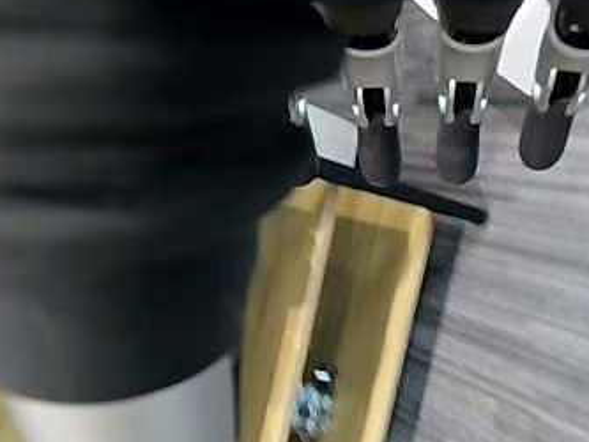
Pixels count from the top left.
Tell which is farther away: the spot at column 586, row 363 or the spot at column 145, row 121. spot at column 586, row 363
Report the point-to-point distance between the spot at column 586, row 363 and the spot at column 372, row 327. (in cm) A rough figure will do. 30
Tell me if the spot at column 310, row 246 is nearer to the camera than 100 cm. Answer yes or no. Yes.
